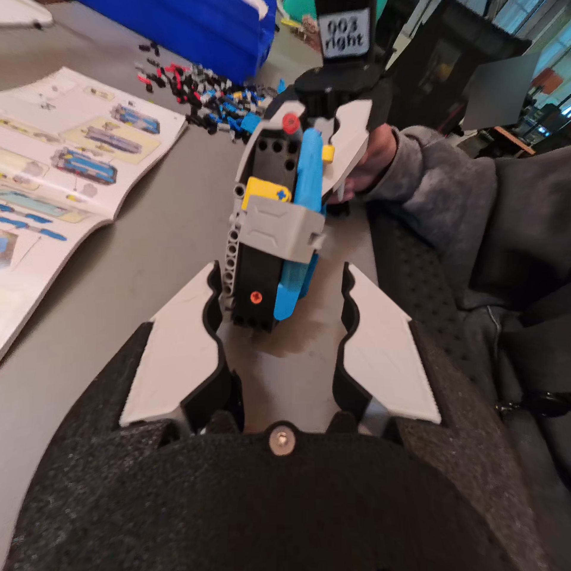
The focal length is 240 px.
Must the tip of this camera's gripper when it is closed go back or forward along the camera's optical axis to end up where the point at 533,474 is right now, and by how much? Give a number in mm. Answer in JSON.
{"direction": "forward", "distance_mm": 92}

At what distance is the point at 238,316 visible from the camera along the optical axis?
5.65 inches

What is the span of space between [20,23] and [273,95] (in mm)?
318

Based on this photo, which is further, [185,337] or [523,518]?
[185,337]

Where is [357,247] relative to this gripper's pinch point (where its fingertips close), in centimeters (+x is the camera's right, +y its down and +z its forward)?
(9.1, -3.3, 14.8)

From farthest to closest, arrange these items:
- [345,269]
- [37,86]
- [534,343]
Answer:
[534,343] → [37,86] → [345,269]

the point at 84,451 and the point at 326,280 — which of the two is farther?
the point at 326,280

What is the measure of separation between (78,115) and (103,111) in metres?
0.027

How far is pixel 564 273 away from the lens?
0.312 m

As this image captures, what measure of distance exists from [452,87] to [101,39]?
1330mm

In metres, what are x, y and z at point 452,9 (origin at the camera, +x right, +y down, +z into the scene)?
(0.708, -1.175, 1.018)

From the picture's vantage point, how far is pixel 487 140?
12.014 feet

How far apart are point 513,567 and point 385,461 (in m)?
0.020

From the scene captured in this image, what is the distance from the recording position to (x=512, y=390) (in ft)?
0.953

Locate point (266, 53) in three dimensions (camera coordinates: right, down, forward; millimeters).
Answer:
(-36, -446, 461)

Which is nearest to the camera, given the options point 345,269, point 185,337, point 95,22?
point 185,337

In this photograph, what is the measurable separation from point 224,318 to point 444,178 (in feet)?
1.026

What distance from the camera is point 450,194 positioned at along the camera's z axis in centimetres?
30.3

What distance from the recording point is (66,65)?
268 mm

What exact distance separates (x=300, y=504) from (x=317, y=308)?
18.3 centimetres

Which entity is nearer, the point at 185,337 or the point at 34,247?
the point at 185,337

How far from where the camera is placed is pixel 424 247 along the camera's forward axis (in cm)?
32.6

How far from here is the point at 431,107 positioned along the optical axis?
110.2 centimetres

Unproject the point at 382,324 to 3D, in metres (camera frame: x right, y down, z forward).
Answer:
(0.036, 0.014, 0.088)

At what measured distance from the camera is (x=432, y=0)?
4.345m

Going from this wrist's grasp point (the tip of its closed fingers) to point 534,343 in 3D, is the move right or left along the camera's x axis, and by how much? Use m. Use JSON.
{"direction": "right", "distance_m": 0.290}

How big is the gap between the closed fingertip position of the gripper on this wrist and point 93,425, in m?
0.116
